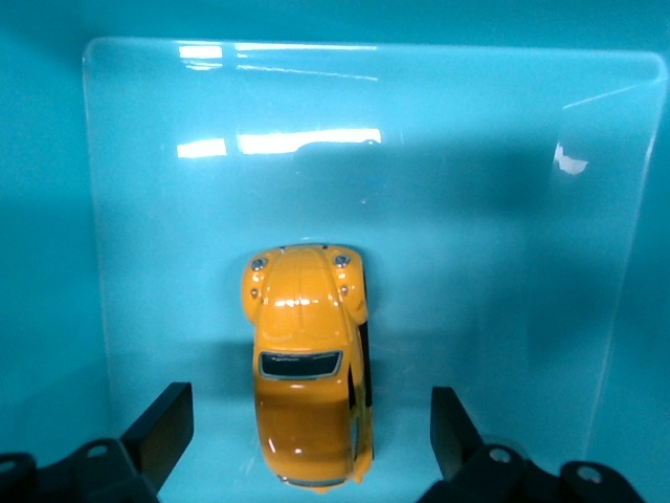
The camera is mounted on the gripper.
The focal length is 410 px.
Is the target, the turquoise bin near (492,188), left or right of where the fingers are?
Right
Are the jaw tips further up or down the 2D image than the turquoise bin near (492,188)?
Down
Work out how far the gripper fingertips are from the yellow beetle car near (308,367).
2.8 centimetres
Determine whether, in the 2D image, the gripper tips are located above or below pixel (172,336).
Below
